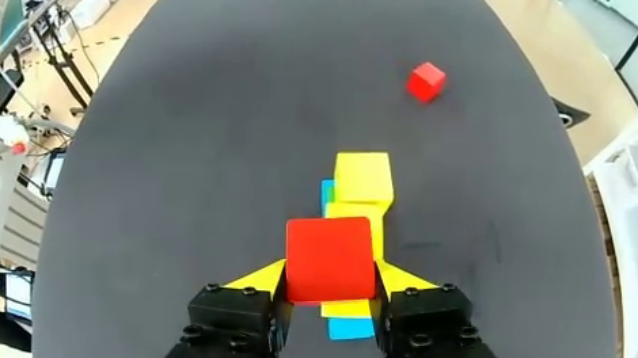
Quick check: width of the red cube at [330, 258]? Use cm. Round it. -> 3cm
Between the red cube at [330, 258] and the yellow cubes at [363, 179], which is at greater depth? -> The yellow cubes
